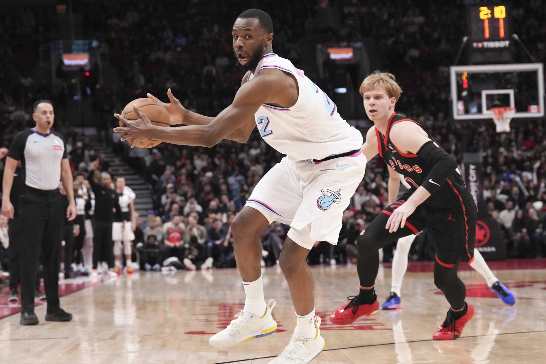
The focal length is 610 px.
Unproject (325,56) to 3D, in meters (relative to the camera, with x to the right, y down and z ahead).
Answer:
(2.02, -4.80, 23.11)

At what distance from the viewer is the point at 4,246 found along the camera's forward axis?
10250 millimetres

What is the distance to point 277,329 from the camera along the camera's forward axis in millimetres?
4996

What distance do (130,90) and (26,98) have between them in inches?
135

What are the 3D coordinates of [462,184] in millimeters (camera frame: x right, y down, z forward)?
(1428, 17, 4566)

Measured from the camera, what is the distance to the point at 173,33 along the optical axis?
2400 centimetres

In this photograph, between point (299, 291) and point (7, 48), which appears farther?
point (7, 48)

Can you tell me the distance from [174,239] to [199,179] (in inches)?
137

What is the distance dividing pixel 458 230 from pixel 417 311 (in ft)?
5.37

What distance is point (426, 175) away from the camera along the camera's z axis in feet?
14.5

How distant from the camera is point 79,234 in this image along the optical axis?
11.1 metres

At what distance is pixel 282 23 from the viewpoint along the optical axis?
2439cm

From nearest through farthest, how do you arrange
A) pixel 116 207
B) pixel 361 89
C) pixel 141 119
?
1. pixel 141 119
2. pixel 361 89
3. pixel 116 207

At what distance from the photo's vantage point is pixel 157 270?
41.0 feet

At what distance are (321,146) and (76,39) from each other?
2181 centimetres

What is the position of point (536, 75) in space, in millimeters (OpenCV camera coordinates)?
(4932, -1992, 11328)

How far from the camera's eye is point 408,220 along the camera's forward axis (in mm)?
4574

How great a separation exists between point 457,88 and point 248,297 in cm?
890

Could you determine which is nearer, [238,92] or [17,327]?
[238,92]

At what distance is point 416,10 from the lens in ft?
81.5

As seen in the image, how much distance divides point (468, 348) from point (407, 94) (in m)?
18.7

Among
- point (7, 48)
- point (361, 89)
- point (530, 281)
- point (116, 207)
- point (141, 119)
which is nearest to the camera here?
point (141, 119)
